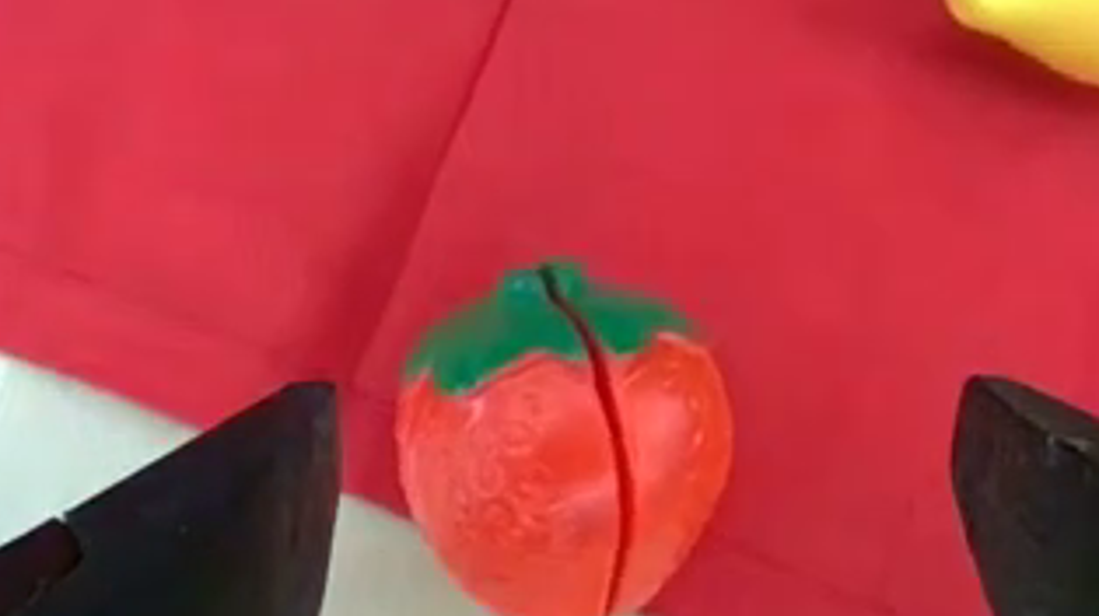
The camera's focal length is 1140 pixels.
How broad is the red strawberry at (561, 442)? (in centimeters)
About 4.1 cm
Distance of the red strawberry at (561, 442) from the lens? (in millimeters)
About 127 mm
